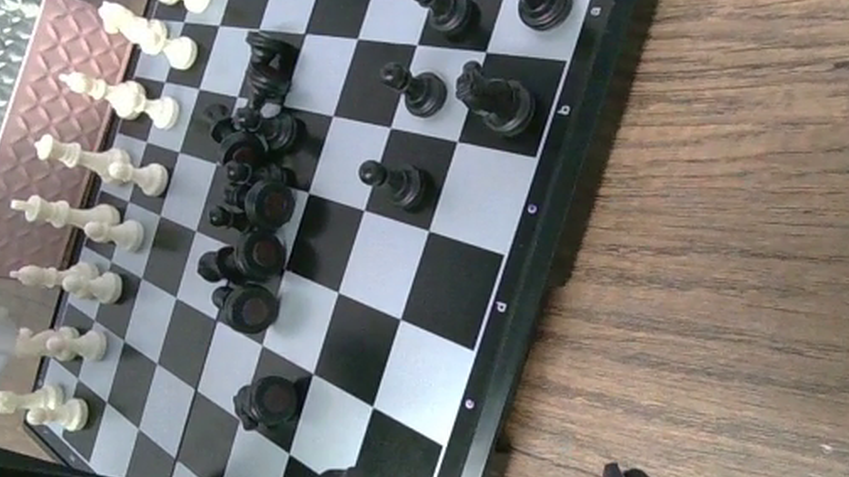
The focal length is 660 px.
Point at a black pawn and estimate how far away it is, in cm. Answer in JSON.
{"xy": [424, 90], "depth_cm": 22.3}
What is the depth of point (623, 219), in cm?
20.4
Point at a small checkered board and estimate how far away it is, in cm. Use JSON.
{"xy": [409, 309], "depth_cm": 22.4}
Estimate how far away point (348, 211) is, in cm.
24.6
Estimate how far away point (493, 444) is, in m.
0.202
